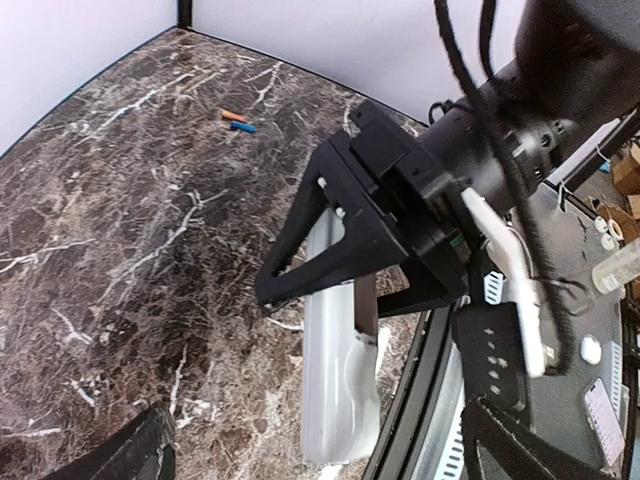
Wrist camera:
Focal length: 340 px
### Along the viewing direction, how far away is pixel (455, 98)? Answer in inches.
25.2 in.

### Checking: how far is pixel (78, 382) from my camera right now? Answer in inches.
11.8 in.

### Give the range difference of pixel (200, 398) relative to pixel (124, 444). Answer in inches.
10.4 in.

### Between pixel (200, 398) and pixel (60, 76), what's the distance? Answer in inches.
24.2 in.

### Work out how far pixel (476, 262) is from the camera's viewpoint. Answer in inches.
5.5 in.

